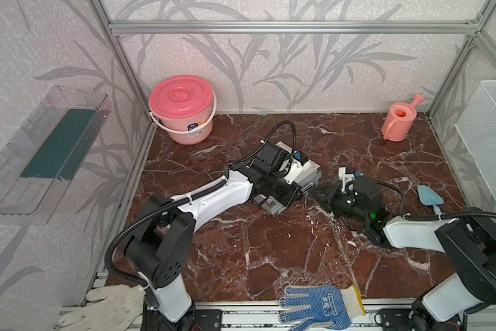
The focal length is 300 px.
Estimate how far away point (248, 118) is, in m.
1.227
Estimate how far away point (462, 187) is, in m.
1.069
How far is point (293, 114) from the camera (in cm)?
124.0
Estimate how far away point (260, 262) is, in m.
0.857
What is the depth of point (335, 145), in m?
1.140
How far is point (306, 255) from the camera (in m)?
0.870
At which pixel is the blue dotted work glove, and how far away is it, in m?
(327, 307), 0.776 m
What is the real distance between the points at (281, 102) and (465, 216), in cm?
83.9
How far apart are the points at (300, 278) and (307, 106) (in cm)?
68.1
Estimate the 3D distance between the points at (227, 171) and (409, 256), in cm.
61.2
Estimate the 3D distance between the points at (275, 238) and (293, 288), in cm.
15.0
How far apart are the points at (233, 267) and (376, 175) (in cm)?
56.8
